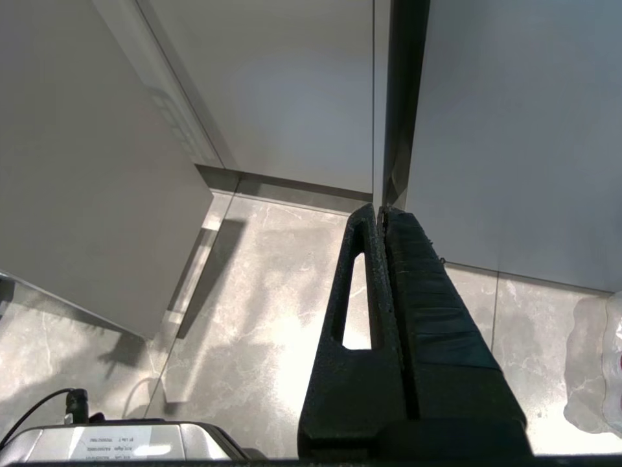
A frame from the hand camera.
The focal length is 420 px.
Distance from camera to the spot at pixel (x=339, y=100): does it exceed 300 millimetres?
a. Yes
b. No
a
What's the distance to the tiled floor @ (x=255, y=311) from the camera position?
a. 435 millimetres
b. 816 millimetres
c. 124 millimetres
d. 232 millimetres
b
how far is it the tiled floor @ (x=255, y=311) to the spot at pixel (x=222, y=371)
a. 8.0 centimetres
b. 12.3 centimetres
b
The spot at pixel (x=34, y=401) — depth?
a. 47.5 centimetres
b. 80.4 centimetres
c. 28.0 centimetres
b
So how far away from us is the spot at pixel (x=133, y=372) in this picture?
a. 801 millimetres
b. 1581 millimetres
a
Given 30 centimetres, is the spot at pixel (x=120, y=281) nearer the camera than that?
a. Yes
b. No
b
